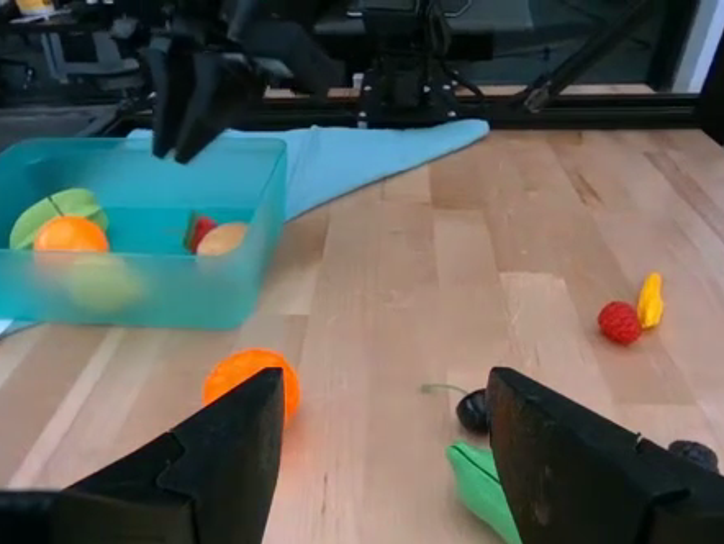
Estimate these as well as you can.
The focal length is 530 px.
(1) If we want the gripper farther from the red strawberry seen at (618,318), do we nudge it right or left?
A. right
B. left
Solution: B
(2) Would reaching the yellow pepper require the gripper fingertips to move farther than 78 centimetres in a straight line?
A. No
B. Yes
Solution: A
